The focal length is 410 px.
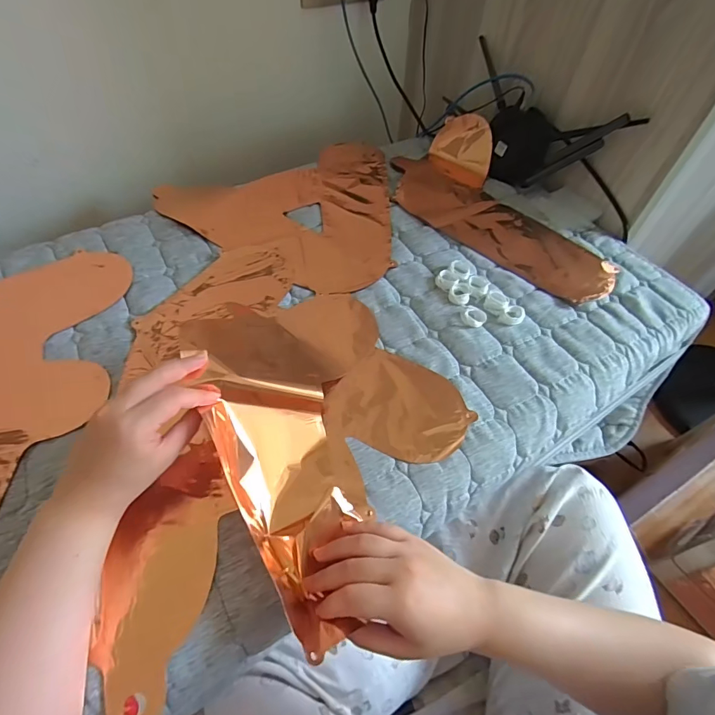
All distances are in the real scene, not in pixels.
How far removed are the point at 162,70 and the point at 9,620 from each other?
82.1 centimetres

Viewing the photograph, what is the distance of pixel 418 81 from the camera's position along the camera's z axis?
855 mm

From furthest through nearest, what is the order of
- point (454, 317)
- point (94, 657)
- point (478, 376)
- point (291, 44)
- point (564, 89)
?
1. point (291, 44)
2. point (564, 89)
3. point (454, 317)
4. point (478, 376)
5. point (94, 657)

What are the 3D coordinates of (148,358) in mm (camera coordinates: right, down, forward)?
(-243, 1, 478)

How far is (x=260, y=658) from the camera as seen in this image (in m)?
0.438

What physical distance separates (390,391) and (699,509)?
2.322 ft

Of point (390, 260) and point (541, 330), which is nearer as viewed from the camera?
point (541, 330)

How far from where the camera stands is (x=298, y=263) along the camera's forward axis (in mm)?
578

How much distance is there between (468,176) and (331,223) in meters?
0.275

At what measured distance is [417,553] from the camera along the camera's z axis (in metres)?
0.340

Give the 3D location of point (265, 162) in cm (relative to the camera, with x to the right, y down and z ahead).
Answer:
(-19.4, -40.9, 86.2)

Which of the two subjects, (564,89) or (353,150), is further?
(353,150)

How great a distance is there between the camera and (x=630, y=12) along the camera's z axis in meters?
0.514

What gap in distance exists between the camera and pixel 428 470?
1.368 ft

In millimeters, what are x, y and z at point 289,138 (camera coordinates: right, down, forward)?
(-139, -450, 844)

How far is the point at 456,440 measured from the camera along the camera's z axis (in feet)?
1.424

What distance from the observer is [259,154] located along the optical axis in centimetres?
85.2

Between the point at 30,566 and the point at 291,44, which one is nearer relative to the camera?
the point at 30,566

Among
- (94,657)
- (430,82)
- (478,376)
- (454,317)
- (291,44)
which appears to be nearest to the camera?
(94,657)

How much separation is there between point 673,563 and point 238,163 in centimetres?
106.4

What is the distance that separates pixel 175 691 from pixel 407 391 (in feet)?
1.107

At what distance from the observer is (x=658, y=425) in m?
1.349

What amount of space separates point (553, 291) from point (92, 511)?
58.3cm
